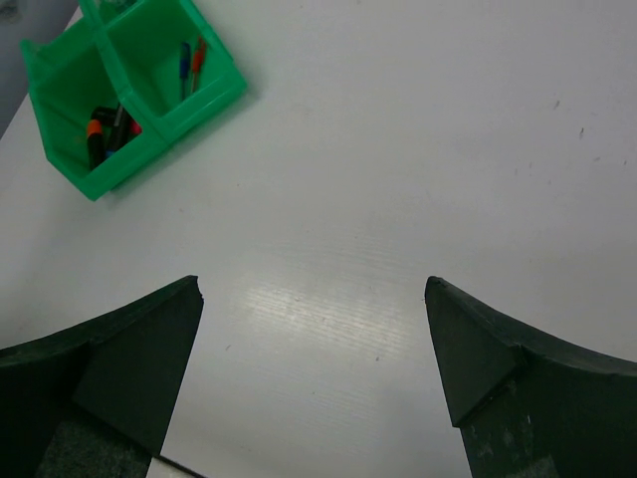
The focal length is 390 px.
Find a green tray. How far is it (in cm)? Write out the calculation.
Location: (115, 57)
Edge pixels: (41, 134), (202, 18)
Size in the image = √((202 - 41)² + (134 - 18)²) = 198 px
True size ≈ 24.1 cm
Depth = focal length · true size / size in the image = 390 · 24.1 / 198 = 47.5 cm
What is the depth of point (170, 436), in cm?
36.3
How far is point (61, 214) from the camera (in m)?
0.526
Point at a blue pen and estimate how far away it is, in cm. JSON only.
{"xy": [184, 59], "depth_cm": 53.7}
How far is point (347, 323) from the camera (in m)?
0.348
